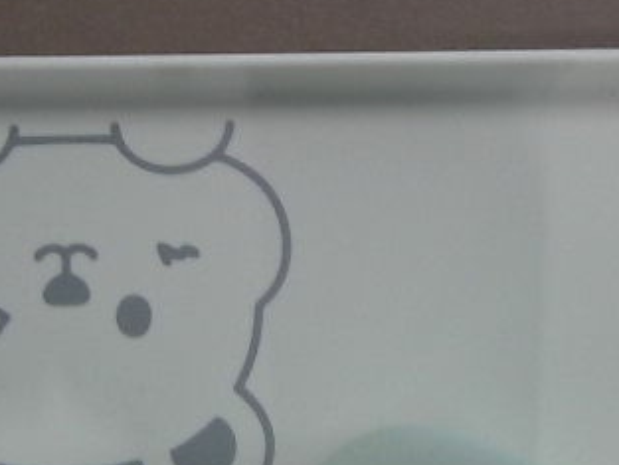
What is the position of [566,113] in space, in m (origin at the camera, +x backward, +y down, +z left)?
(-0.218, -0.028, -0.060)

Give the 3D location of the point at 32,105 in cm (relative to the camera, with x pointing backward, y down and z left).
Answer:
(-20.5, -2.9, 6.4)

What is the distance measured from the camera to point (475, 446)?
0.721 feet

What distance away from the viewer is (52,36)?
20.7 cm

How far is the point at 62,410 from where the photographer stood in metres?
0.210

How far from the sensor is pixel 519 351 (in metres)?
0.220

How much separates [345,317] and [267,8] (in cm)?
7.4

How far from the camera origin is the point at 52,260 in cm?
20.8

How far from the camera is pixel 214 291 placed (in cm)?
21.2

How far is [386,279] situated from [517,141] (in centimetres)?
4.5

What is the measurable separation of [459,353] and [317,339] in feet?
0.109

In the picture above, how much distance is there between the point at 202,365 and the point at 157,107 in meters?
0.060

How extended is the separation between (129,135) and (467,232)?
0.269 feet

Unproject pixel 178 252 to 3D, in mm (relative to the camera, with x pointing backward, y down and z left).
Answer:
(-211, 5, 30)

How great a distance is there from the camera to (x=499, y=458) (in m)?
0.219

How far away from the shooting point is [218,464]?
215 mm

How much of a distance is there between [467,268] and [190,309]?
0.065 metres

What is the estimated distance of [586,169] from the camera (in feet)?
0.719
